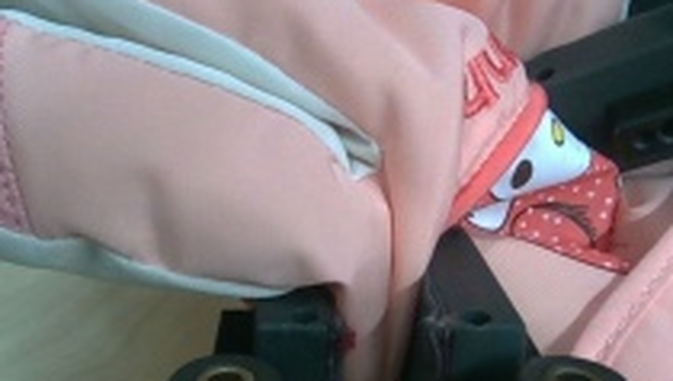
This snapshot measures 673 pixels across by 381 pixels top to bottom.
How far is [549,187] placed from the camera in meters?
0.094

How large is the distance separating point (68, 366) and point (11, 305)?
27 mm

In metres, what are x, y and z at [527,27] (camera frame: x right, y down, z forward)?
(0.028, -0.024, 0.106)

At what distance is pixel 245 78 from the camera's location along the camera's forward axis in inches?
2.91

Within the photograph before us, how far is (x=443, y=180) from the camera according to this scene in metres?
0.079

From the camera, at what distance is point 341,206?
0.248 feet

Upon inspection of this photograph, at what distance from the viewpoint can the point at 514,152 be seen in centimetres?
8.7

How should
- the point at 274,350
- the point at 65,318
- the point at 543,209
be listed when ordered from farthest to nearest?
the point at 65,318, the point at 543,209, the point at 274,350

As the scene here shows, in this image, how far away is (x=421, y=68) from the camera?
7.6cm

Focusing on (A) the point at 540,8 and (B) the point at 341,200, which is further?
(A) the point at 540,8

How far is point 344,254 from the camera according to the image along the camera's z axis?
0.076m

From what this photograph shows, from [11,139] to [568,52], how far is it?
0.081 meters

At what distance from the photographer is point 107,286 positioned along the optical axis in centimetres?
21.4

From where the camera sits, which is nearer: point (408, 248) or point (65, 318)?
point (408, 248)

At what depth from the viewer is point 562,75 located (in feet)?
0.352

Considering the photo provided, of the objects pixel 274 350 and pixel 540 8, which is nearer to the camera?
pixel 274 350

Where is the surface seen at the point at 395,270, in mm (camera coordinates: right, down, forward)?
(7, 9, 81)

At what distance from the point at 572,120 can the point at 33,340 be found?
6.56 inches

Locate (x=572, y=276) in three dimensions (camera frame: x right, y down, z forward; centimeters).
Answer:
(3.0, 1.1, 8.9)

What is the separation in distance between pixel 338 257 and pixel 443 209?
14mm

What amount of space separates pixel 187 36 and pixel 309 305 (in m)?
0.031

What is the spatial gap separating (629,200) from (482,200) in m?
0.031

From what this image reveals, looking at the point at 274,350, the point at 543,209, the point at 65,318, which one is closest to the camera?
the point at 274,350
